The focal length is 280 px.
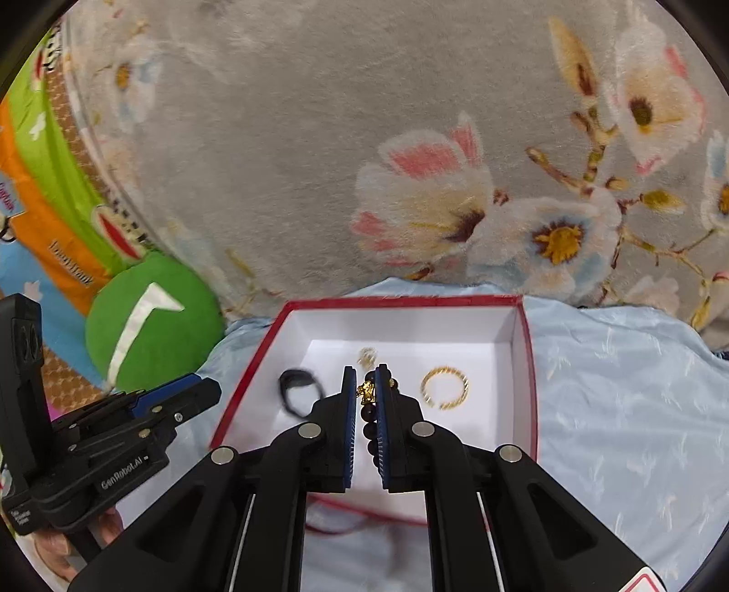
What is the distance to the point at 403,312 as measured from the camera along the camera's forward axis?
0.361 meters

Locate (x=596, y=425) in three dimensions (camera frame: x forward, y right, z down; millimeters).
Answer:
(233, 278, 144)

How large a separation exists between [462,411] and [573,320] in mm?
197

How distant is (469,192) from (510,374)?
0.223 meters

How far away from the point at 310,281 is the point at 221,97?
31.0 centimetres

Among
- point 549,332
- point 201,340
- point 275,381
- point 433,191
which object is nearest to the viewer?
point 433,191

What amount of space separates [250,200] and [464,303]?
30.7 centimetres

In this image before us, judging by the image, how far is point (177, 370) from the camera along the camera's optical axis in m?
0.497

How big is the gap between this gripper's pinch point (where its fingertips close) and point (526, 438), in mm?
185

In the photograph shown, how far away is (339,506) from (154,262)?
0.602 meters

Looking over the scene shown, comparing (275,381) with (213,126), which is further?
(275,381)

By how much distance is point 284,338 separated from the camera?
0.402 metres

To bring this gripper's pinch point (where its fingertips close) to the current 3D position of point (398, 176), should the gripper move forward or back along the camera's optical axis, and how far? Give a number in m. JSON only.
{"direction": "forward", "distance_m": 0.144}

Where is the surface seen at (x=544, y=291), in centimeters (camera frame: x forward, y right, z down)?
(33.5, 24.6, -2.1)

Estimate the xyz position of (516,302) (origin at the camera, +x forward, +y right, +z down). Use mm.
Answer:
(294, 174, -5)

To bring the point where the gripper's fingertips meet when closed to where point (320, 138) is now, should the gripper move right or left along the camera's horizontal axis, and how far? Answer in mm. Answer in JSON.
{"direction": "left", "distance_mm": 49}

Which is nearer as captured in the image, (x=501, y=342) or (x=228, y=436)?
(x=228, y=436)

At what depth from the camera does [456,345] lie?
0.372m

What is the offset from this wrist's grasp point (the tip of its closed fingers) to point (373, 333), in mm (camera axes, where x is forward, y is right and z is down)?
(278, 10, 2)

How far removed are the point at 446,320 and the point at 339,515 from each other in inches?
10.60

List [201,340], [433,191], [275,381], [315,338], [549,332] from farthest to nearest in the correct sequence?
[201,340]
[315,338]
[275,381]
[549,332]
[433,191]

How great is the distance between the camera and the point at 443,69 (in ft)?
0.570

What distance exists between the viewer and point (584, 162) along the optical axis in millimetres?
190

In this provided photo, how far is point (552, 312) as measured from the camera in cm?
32.6

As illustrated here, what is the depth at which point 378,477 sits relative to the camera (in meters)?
0.278

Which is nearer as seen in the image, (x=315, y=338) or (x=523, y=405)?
(x=523, y=405)

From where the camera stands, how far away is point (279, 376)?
15.13 inches
